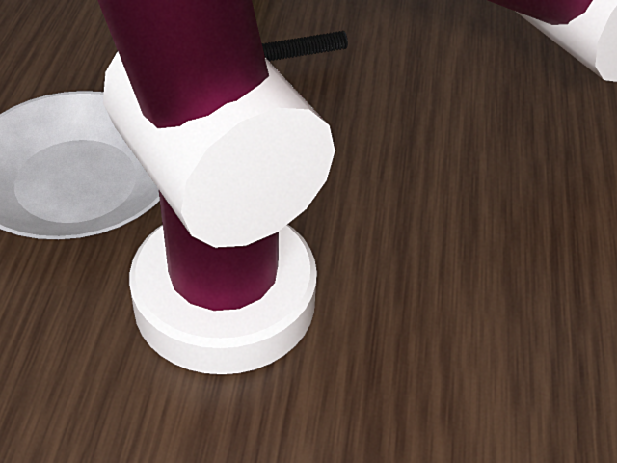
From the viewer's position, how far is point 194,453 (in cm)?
54.9

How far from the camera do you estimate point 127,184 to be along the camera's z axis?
0.693 meters

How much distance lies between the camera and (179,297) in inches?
22.94

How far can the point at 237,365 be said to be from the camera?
577mm

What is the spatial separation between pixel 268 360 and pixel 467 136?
268 millimetres

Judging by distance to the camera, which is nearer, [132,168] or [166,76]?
[166,76]

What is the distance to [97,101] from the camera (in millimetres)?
730

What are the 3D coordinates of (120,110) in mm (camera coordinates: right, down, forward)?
(-100, -64, 507)

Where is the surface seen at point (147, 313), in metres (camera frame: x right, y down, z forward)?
(-0.097, 0.050, 0.576)

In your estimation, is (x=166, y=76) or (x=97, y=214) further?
(x=97, y=214)

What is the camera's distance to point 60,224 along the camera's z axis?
0.661 meters

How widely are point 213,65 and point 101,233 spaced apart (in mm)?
258

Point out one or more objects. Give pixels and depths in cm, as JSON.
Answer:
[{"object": "plate", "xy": [55, 170], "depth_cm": 70.1}]

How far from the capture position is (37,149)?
2.342 feet

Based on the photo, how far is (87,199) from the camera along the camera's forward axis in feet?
2.235

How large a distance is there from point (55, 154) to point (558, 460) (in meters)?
0.416

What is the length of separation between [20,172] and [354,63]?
29.0cm

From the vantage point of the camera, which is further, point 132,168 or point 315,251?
point 132,168
